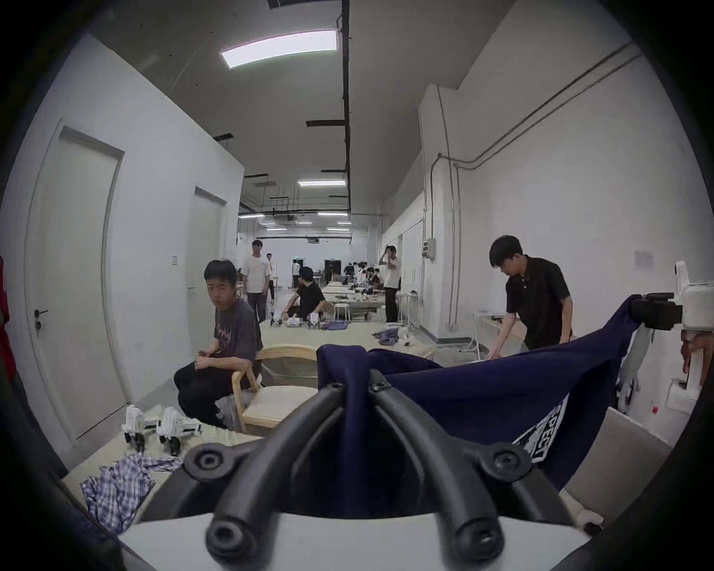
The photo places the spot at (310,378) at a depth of 172 centimetres.
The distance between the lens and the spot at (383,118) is 423 centimetres.
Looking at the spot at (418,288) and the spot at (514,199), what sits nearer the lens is the spot at (514,199).
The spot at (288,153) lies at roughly 573 centimetres from the camera.
